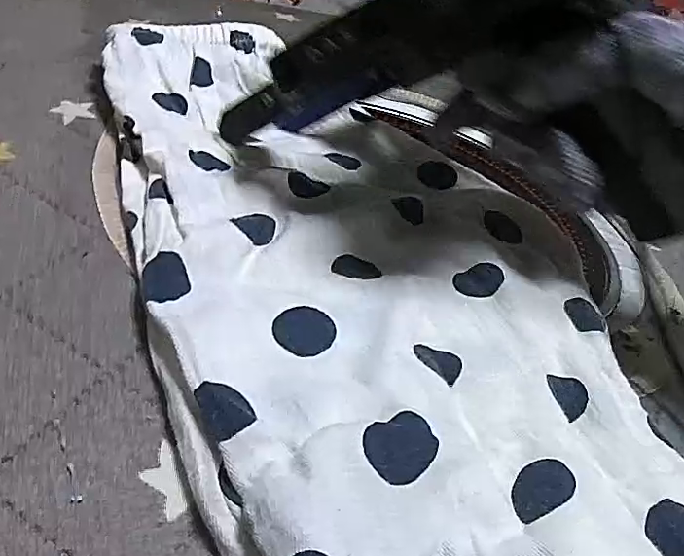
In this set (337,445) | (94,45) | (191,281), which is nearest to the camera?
(337,445)

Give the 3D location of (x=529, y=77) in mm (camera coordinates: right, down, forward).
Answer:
(65, -76, 257)

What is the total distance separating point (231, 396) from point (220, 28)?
329 millimetres

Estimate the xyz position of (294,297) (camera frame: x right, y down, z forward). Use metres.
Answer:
(-0.017, 0.006, 0.252)

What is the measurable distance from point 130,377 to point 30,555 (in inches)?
2.65

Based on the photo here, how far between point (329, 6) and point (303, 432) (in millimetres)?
1834

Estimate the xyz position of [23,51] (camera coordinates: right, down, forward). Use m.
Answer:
(-0.201, -0.146, 0.403)

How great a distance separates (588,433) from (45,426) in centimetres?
17.0

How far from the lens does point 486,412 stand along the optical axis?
0.725 feet

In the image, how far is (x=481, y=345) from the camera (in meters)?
0.253

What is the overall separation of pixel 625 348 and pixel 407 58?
0.155m

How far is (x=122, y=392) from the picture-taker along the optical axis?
203 mm

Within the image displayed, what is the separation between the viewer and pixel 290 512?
0.166 meters

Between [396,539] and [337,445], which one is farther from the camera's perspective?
[337,445]

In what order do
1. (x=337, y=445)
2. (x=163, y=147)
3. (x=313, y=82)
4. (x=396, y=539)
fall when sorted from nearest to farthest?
1. (x=396, y=539)
2. (x=337, y=445)
3. (x=313, y=82)
4. (x=163, y=147)

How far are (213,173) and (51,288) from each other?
0.350 feet

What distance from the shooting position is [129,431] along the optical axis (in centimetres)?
19.2

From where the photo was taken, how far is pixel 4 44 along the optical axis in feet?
1.337

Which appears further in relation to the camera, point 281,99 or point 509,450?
point 281,99

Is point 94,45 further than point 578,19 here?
Yes

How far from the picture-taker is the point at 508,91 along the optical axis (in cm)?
26.3

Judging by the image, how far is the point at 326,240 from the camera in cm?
29.3

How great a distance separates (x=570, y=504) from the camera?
190 millimetres
